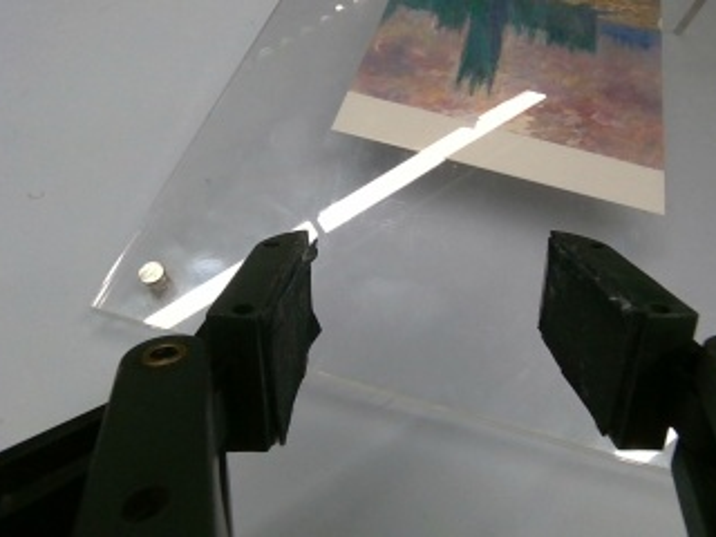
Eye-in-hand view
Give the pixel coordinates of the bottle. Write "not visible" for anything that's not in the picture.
not visible

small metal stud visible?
yes

